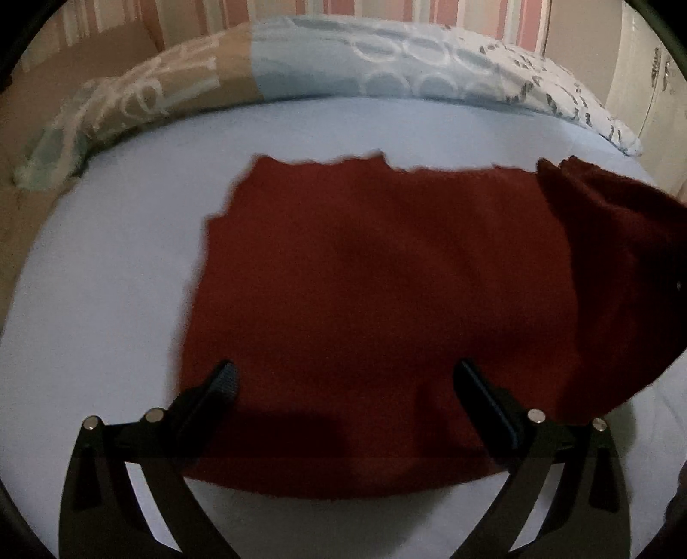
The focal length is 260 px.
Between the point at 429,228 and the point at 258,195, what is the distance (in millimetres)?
142

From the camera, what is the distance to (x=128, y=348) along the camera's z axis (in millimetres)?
158

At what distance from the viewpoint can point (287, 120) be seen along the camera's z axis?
0.351 meters

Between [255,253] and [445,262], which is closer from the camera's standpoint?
[445,262]

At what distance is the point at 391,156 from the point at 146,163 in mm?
405

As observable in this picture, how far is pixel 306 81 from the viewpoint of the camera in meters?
0.377

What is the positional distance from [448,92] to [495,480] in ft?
1.853

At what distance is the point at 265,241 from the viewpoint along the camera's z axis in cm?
18.2

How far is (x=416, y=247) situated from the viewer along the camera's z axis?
161 millimetres

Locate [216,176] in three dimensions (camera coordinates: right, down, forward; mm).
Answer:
(-153, -128, 275)

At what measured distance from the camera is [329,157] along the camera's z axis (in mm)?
279

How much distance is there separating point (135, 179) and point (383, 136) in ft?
1.273

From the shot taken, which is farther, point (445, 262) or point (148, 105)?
point (148, 105)

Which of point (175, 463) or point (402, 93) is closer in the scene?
point (175, 463)

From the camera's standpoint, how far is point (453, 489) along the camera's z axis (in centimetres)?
10.4

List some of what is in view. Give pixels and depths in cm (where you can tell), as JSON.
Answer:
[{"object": "red sweater", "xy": [378, 310]}, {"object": "blue bed sheet", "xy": [107, 301]}, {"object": "patterned pillow", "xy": [387, 73], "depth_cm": 36.2}]

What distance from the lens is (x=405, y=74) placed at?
0.361 metres

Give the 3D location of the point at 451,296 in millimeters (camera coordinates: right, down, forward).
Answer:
(63, 8, 145)
